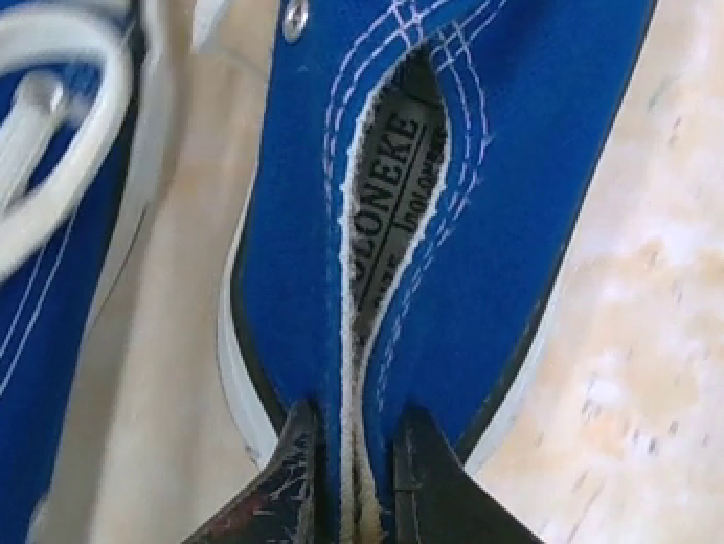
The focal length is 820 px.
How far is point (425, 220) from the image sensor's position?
0.128m

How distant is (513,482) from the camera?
0.200m

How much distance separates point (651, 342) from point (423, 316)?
0.355ft

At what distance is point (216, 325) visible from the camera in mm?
191

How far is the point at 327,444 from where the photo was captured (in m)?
0.119

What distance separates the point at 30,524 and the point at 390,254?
78 mm

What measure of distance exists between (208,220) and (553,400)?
9.6 cm

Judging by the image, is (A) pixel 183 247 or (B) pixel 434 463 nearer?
(B) pixel 434 463

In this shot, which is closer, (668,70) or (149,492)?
(149,492)

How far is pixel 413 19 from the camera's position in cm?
11.5

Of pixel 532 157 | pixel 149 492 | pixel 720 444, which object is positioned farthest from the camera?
pixel 720 444

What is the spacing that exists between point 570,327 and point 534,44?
0.308ft

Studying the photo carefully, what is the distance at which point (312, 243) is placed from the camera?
0.122 meters

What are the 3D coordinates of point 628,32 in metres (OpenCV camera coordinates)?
(0.049, -0.043, 0.149)

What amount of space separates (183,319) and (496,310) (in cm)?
8.3

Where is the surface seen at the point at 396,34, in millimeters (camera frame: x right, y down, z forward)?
(5, -32, 114)

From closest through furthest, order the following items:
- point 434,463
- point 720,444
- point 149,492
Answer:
point 434,463
point 149,492
point 720,444

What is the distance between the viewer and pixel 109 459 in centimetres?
18.5

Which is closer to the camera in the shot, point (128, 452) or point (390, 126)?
point (390, 126)

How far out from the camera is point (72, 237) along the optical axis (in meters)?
0.148

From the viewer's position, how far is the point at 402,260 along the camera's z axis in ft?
0.416

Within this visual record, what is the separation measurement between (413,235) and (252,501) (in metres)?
0.049

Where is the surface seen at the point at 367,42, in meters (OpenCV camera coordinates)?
(0.001, -0.031, 0.114)
